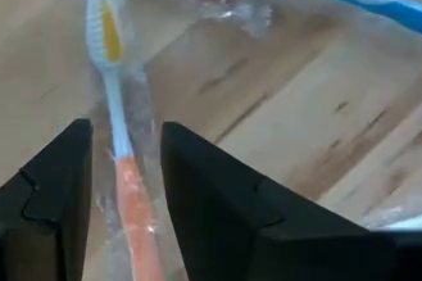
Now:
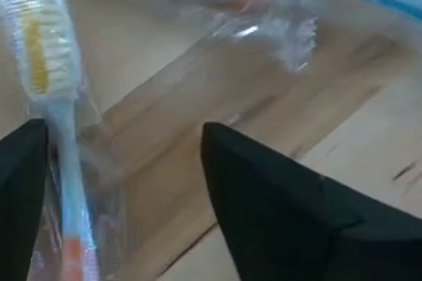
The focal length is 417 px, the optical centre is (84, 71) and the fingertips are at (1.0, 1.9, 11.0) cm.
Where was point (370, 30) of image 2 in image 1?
[309, 9]
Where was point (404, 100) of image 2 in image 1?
[337, 56]
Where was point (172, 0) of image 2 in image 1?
out of view
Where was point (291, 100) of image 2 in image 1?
[259, 60]
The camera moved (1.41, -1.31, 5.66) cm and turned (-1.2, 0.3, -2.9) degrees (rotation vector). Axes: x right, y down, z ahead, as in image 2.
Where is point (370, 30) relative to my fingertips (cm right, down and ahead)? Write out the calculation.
Same point in image 1: (309, 9)
Lens distortion: small
Corrected for the turn = (309, 9) rotated by (1.2, -0.3, 2.9) degrees = (310, 12)
Parallax in x = 310 − 370 = -60 px
Pixels from centre = 310 − 84 = 226 px
Depth = (focal length × move right − pixels from centre × move ahead) ÷ parallax = (417 × 1.41 − 226 × 5.66) ÷ (-60) = (587.97 − 1279.16) ÷ (-60) = -691.19 ÷ (-60) = 11.5 cm
Right of the camera = (x − centre x) × depth ÷ focal length = (370 − 84) × 11.5 ÷ 417 = 7.9 cm
Down from the camera = (y − centre y) × depth ÷ focal length = (30 − 71) × 11.5 ÷ 417 = -1.1 cm
Offset = (right, down, depth) − fingertips = (7.9, -1.1, 11.5) − (1.0, 1.9, 11.0) = (6.9, -3.0, 0.5) cm
Between the fingers? no
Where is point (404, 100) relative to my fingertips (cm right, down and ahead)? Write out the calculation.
Same point in image 1: (337, 56)
Lens distortion: small
Corrected for the turn = (337, 56) rotated by (1.2, -0.3, 2.9) degrees = (335, 60)
Parallax in x = 335 − 404 = -69 px
Pixels from centre = 335 − 84 = 251 px
Depth = (focal length × move right − pixels from centre × move ahead) ÷ parallax = (417 × 1.41 − 251 × 5.66) ÷ (-69) = (587.97 − 1420.66) ÷ (-69) = -832.69 ÷ (-69) = 12.1 cm
Right of the camera = (x − centre x) × depth ÷ focal length = (404 − 84) × 12.1 ÷ 417 = 9.3 cm
Down from the camera = (y − centre y) × depth ÷ focal length = (100 − 71) × 12.1 ÷ 417 = 0.8 cm
Offset = (right, down, depth) − fingertips = (9.3, 0.8, 12.1) − (1.0, 1.9, 11.0) = (8.3, -1.1, 1.1) cm
Between the fingers? no
